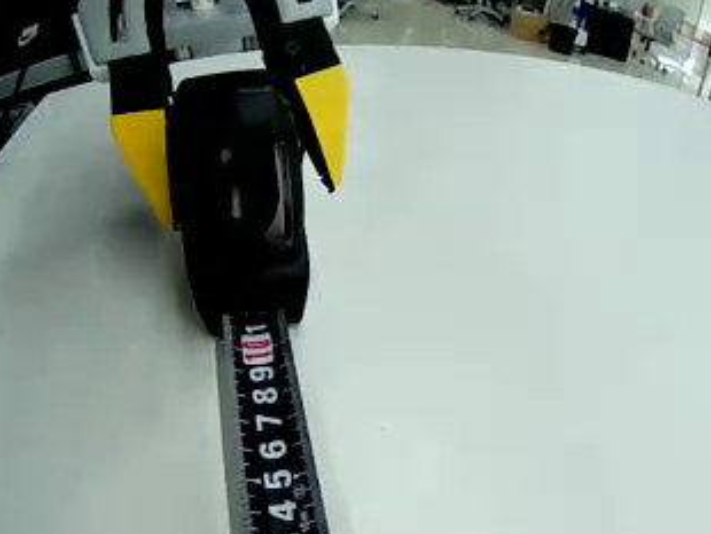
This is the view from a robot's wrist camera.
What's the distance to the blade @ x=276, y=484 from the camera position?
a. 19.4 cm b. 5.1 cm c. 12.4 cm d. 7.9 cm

c. 12.4 cm

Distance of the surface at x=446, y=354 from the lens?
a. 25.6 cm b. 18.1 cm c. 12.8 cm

b. 18.1 cm

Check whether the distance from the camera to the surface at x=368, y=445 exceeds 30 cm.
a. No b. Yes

a. No

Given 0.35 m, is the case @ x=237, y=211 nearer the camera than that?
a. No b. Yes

b. Yes

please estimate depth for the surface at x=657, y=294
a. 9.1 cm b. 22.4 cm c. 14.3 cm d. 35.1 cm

b. 22.4 cm

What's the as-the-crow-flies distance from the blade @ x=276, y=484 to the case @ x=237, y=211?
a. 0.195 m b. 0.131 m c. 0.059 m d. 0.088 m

d. 0.088 m

